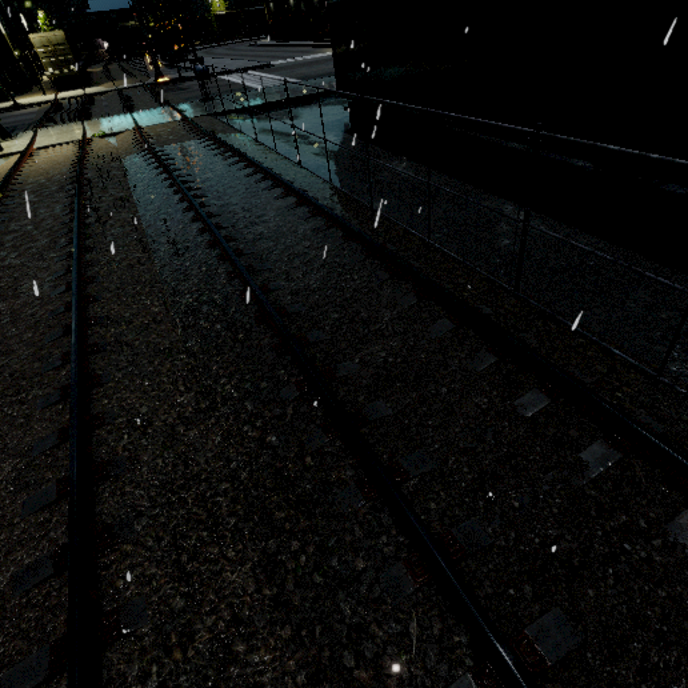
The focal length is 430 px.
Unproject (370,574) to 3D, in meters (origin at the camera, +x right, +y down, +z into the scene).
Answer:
(0.19, 1.69, 3.14)

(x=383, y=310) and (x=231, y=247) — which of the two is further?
(x=231, y=247)

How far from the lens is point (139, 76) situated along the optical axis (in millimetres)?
41706

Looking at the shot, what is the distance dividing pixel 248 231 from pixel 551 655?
7859mm

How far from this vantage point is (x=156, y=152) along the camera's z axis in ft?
48.6

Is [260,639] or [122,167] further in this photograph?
[122,167]

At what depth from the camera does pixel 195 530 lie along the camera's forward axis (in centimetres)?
366

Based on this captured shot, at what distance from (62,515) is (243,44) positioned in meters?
95.2

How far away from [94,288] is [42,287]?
1117mm

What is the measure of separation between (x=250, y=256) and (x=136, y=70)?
62291 mm

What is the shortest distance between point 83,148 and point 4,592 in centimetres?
1747

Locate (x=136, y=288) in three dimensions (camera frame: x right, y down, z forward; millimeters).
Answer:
(-3444, -928, 7246)

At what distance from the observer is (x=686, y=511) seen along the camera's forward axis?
10.2ft

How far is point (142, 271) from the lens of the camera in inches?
307

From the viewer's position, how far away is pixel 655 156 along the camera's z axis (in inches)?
140

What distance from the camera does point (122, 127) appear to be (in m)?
19.9

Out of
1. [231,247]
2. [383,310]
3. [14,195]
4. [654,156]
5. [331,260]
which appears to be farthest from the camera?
[14,195]

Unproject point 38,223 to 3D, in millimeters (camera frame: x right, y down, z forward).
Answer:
(-7210, -2859, 10364)

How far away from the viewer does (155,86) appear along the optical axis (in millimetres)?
35103

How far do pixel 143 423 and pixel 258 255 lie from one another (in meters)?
3.83

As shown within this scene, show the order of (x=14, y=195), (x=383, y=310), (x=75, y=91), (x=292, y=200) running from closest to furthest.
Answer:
1. (x=383, y=310)
2. (x=292, y=200)
3. (x=14, y=195)
4. (x=75, y=91)

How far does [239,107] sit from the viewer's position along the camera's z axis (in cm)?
2076

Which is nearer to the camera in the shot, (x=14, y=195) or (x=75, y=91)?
(x=14, y=195)
